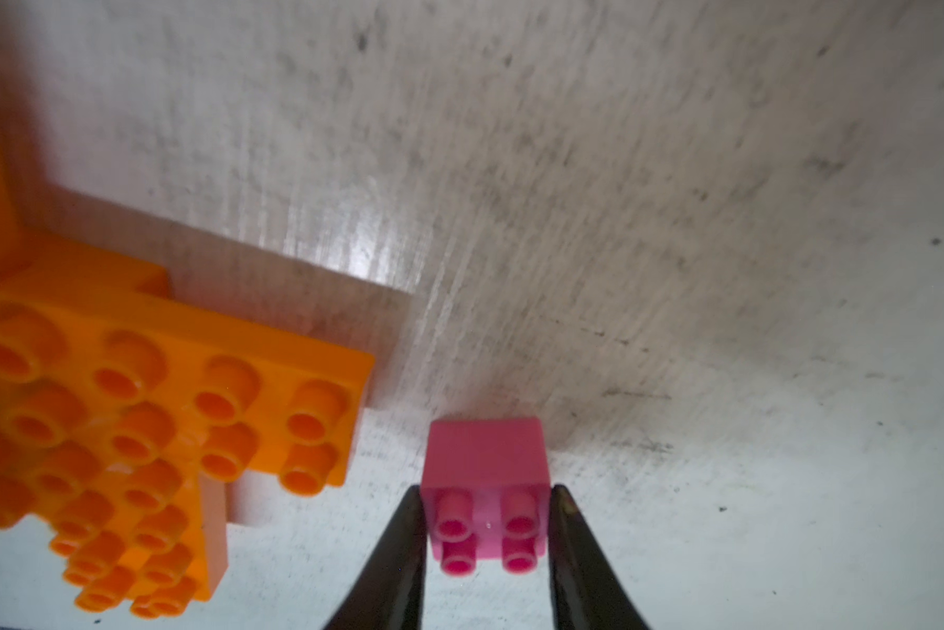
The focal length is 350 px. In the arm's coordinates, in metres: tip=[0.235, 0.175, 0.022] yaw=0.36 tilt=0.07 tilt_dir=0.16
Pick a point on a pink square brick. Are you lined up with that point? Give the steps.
Pink square brick: pixel (486, 463)
Where the gripper would land: (490, 509)
Offset right in the picture: about -0.001 m
Offset up in the picture: about 0.014 m
Picture right, in the arm's axes = (cos(yaw), sin(yaw)) = (cos(0.36), sin(0.36)) = (0.936, 0.352)
Picture up, in the arm's axes = (-sin(yaw), cos(yaw)) = (-0.352, 0.936)
Move = offset right * picture right + offset up * picture up = -0.001 * (0.936, 0.352) + 0.014 * (-0.352, 0.936) = (-0.006, 0.013) m
Goal = tip + move = (0.235, 0.175) + (-0.006, 0.013) = (0.229, 0.188) m
Distance to move = sqrt((-0.006)^2 + 0.013^2) = 0.014 m
Lined up (within 0.02 m)? 0.014 < 0.02, so yes
